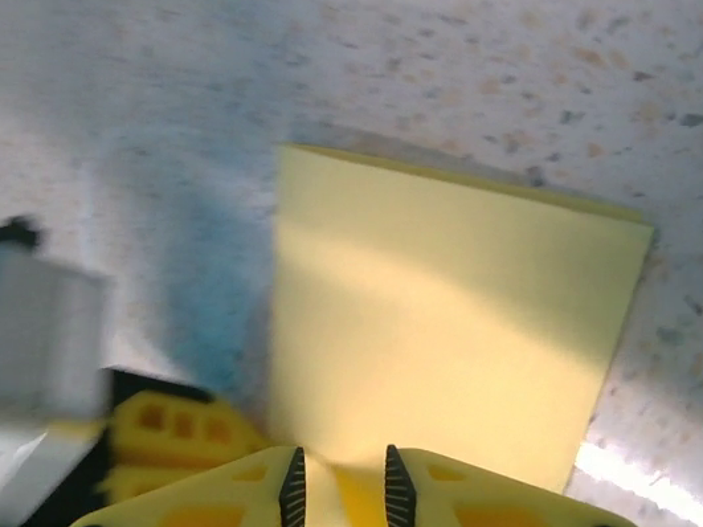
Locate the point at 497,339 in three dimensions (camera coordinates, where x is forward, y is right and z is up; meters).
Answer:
(0.121, 0.034, -0.018)

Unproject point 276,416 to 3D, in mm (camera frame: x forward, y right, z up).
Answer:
(180, -26, -54)

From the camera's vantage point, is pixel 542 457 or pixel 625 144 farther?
pixel 542 457

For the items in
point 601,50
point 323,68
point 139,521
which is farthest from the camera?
point 323,68

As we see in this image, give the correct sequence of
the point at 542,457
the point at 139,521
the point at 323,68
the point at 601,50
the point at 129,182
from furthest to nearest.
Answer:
the point at 129,182
the point at 323,68
the point at 542,457
the point at 601,50
the point at 139,521

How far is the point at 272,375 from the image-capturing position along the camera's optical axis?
0.583 feet

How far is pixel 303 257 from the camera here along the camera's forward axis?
0.158 m

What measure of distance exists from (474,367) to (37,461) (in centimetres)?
9.5

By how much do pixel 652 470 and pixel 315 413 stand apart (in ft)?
0.313

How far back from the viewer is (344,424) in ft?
0.519

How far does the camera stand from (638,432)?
10.5cm

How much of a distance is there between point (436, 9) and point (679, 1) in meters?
0.048

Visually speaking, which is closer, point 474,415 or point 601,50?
point 601,50

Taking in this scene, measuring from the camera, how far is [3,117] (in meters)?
0.300

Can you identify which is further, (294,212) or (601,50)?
(294,212)

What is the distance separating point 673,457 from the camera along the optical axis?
0.101 metres

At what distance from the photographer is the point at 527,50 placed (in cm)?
10.7

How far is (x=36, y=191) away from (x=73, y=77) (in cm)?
8.5

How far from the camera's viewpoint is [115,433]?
146mm

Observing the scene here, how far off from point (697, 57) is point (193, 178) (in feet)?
0.498

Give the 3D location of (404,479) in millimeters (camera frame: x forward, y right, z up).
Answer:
(74, 8, -31)

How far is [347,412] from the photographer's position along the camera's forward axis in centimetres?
15.6

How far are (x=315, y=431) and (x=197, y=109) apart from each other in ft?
0.381
